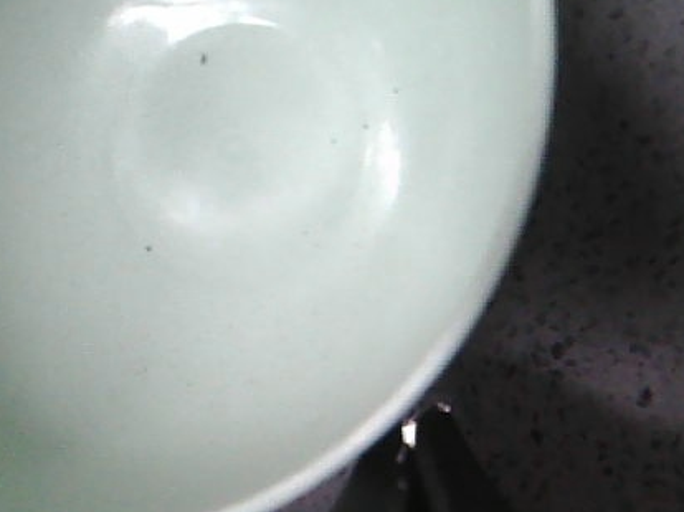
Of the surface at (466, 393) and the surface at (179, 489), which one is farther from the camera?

the surface at (466, 393)

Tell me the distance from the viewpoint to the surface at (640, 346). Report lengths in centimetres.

around 14.6 centimeters

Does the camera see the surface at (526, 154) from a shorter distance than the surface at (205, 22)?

yes

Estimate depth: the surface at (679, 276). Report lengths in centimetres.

around 14.5 centimeters

